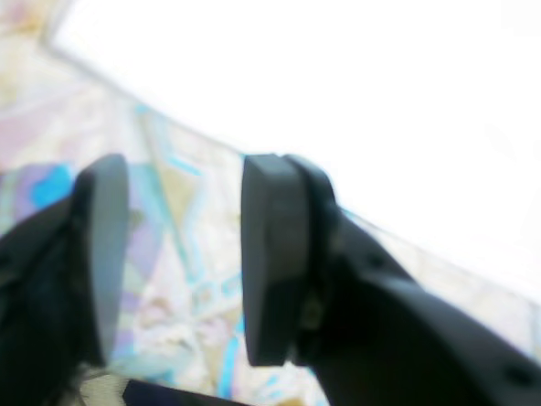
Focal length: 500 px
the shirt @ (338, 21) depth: 193 mm
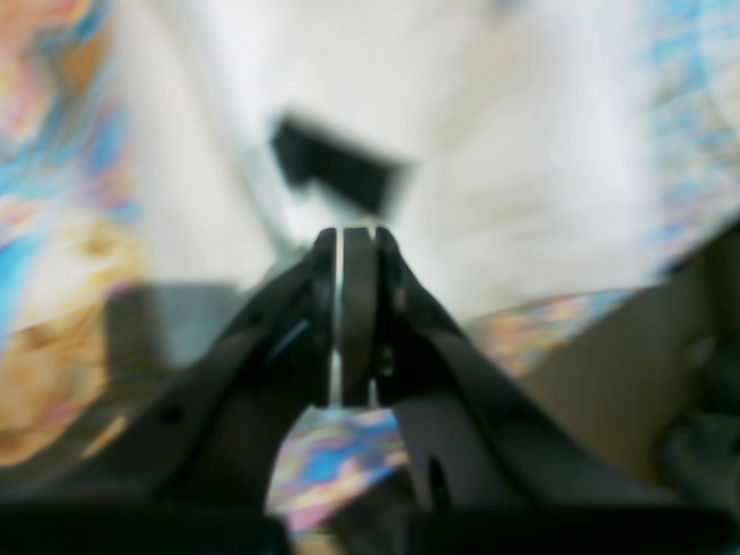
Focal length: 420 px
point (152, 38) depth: 154 mm
